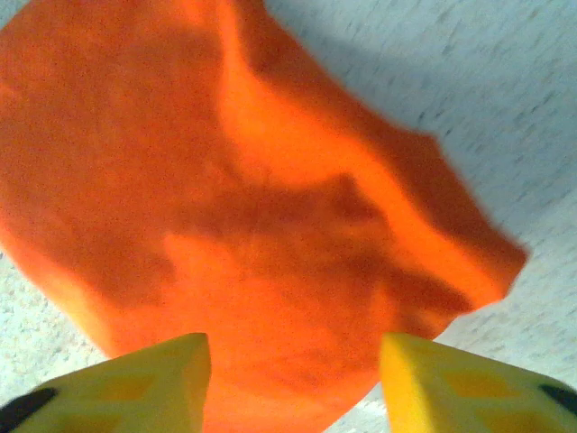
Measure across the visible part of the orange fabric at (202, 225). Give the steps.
True span ≈ 17.1 cm
Edge pixels: (104, 350), (324, 73)
Span in pixels = √((324 − 104)² + (350 − 73)²) = 354 px
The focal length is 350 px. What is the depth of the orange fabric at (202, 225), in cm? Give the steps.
Depth = focal length × true span / span in pixels = 350 × 17.1 / 354 = 16.9 cm
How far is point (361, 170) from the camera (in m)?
0.15
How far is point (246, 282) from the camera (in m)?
0.16
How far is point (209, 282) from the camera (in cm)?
16.6
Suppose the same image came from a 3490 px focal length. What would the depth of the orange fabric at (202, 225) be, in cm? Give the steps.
Depth = focal length × true span / span in pixels = 3490 × 17.1 / 354 = 168.6 cm
